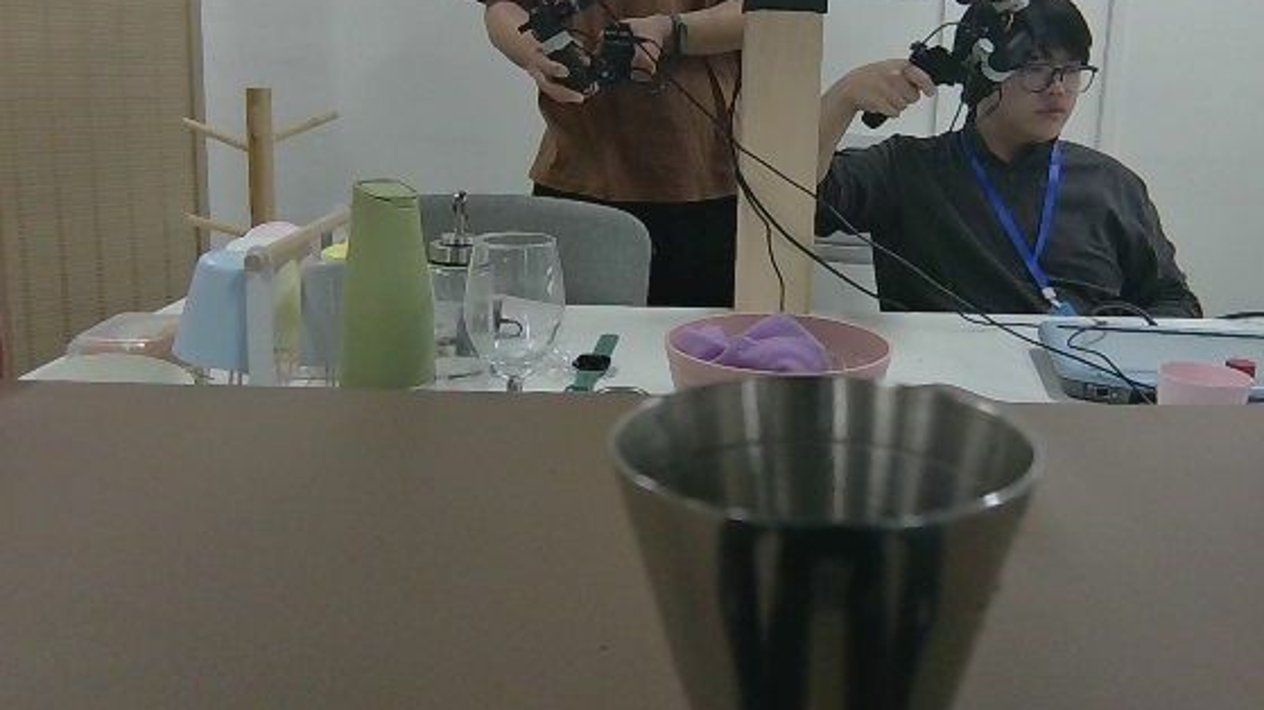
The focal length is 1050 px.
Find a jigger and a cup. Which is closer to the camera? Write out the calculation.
Jigger: pixel (830, 557), depth ≈ 16.1 cm
Cup: pixel (1183, 383), depth ≈ 88.7 cm
Depths: 16.1 < 88.7
Closer: jigger
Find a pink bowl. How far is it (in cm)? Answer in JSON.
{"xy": [837, 333], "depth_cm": 97.8}
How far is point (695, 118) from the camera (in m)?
1.637
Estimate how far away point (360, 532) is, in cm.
51.3
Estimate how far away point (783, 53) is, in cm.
128.2
